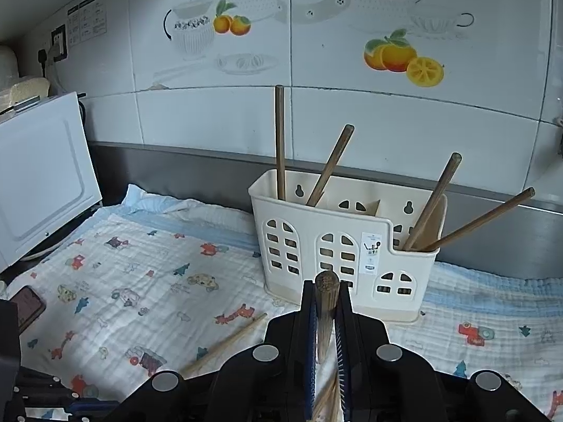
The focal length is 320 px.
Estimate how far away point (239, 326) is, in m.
0.344
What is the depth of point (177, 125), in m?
0.514
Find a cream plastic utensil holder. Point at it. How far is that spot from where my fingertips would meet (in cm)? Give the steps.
Where the fingertips would meet: pixel (323, 299), depth ~ 12.9 cm
Cream plastic utensil holder: pixel (302, 240), depth ~ 32.4 cm
Ahead = object depth - fingertip depth = 32.4 - 12.9 = 19.5 cm
Right of the fingertips ~ -1.9 cm
Down from the fingertips ~ -0.6 cm
Total distance = sqrt(ahead**2 + right**2 + down**2) = sqrt(19.5**2 + (-1.9)**2 + (-0.6)**2) = 19.6 cm
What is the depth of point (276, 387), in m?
0.067
